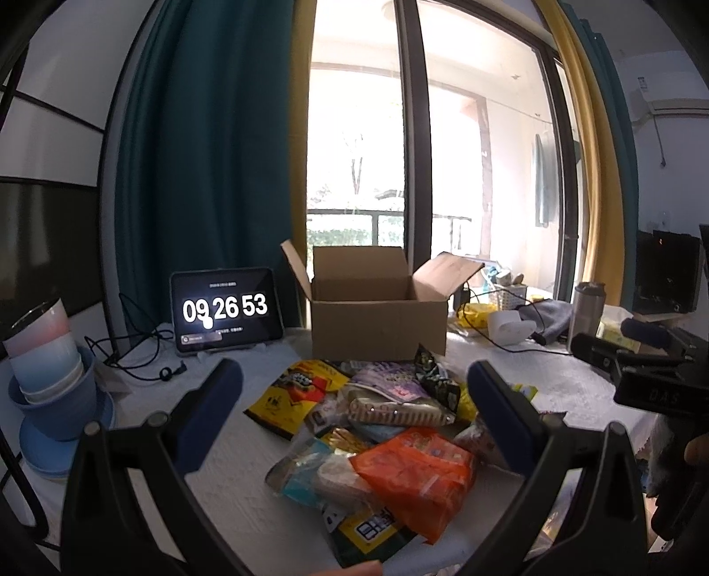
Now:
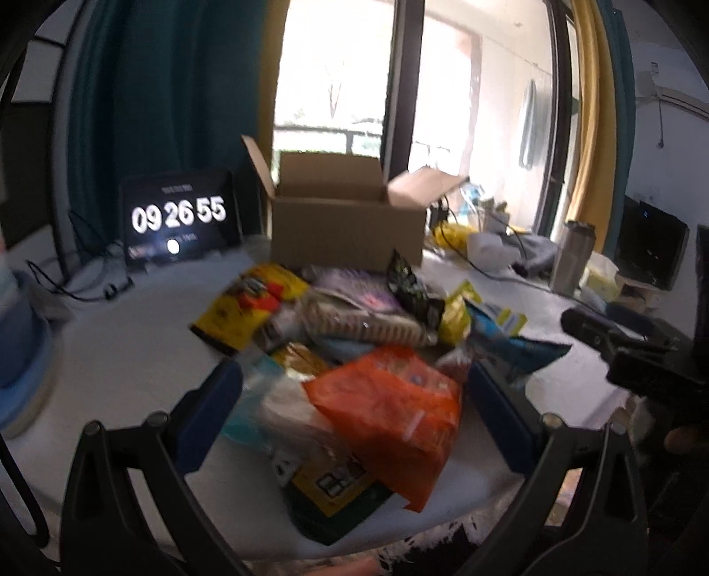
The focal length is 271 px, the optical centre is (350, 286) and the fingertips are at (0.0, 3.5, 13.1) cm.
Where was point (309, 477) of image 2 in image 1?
[351, 525]
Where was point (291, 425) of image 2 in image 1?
[340, 488]
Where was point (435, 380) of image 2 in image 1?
[451, 452]
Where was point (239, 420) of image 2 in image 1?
[299, 485]
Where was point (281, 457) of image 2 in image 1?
[330, 511]
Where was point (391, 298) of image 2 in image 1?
[417, 387]
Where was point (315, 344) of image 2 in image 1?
[355, 429]
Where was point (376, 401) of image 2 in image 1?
[402, 469]
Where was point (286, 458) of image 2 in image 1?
[335, 511]
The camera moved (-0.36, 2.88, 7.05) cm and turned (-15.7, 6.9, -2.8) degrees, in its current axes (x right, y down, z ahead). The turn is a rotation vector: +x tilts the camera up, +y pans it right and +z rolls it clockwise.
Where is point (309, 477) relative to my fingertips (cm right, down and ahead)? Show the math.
In image 1: (351, 525)
Lens distortion: too large to triangulate
Depth by eye: about 14.2 cm
Right of the camera: about -2.7 cm
Down from the camera: about 12.4 cm
Offset = (right, down, depth) - fingertips = (-2.7, 12.4, 14.2) - (0.0, 3.5, 13.1) = (-2.7, 8.9, 1.1) cm
If I closed now, would that point be between the fingertips? no
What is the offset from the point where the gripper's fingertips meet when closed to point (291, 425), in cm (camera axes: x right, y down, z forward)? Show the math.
In image 1: (340, 488)
Lens distortion: too large to triangulate
Depth by eye: about 15.1 cm
Right of the camera: about -3.7 cm
Down from the camera: about 8.7 cm
Offset = (right, down, depth) - fingertips = (-3.7, 8.7, 15.1) - (0.0, 3.5, 13.1) = (-3.7, 5.2, 2.0) cm
If I closed now, would that point be between the fingertips? no
